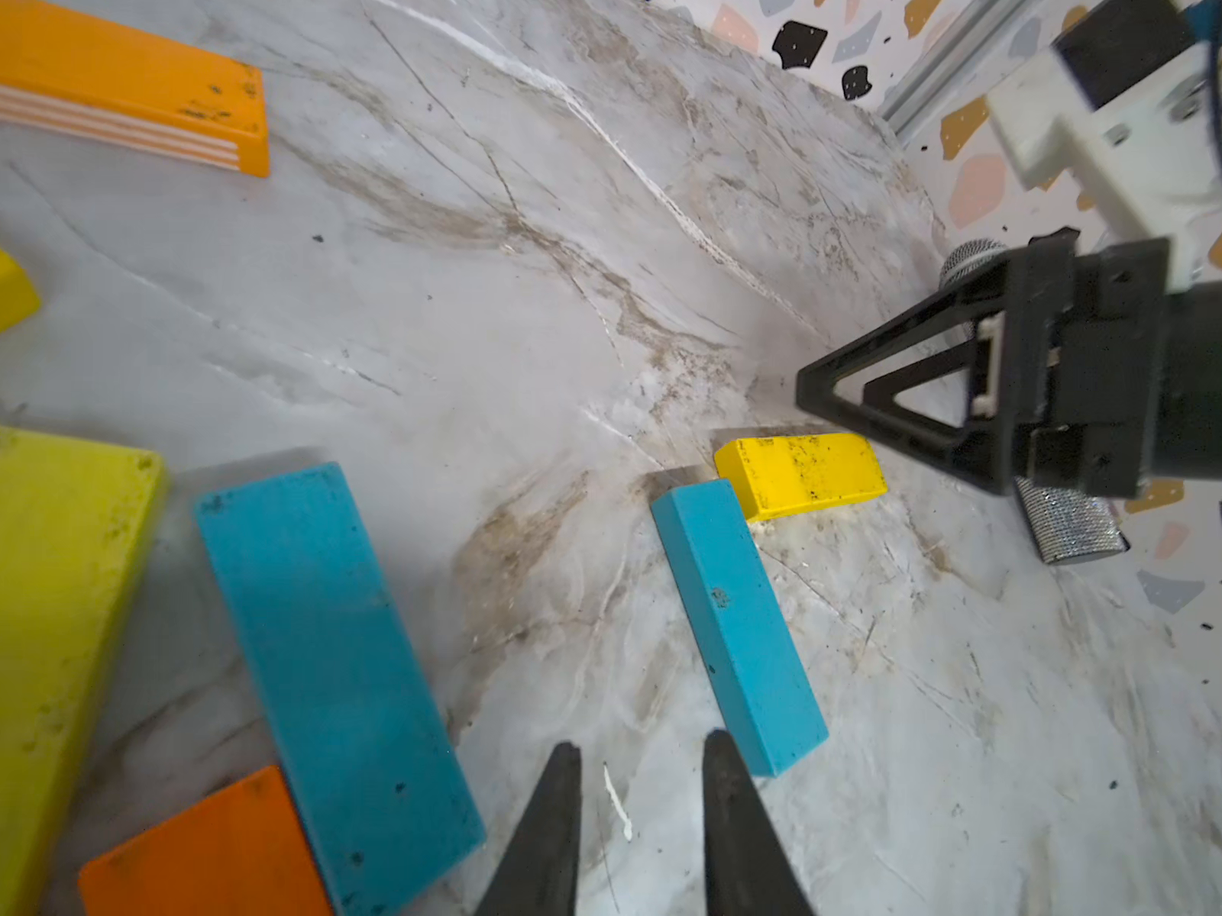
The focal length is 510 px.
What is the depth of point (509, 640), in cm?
14.3
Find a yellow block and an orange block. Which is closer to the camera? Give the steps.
Yellow block: pixel (788, 475), depth ≈ 20.5 cm
Orange block: pixel (24, 62), depth ≈ 12.5 cm
Compare the depths: 12.5 < 20.5
Closer: orange block
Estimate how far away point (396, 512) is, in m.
0.14
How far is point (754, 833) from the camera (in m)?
0.07
